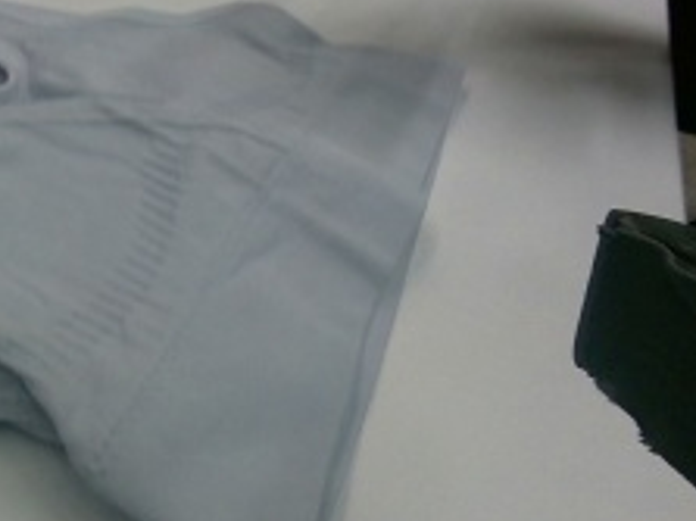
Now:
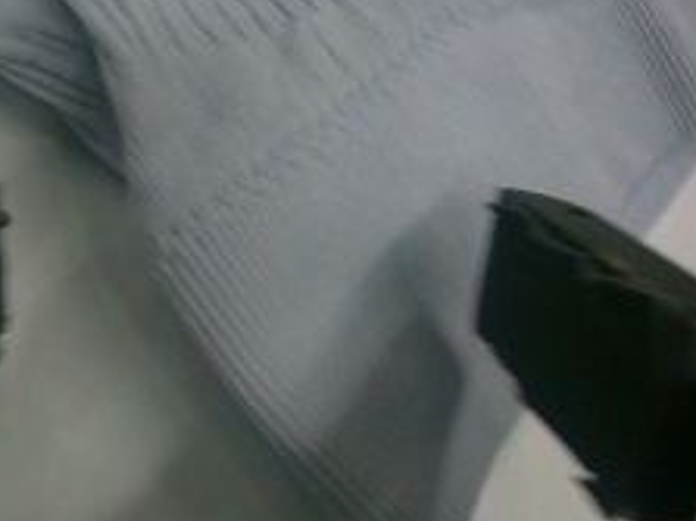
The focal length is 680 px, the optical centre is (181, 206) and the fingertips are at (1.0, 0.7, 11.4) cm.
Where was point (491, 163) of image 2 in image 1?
[263, 351]
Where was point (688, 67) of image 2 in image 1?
[359, 251]
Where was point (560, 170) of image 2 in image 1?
[306, 338]
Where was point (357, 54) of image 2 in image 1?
[163, 325]
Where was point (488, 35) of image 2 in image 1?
[236, 283]
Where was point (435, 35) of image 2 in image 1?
[205, 296]
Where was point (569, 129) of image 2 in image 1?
[305, 313]
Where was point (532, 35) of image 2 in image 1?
[262, 272]
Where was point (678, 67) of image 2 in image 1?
[354, 253]
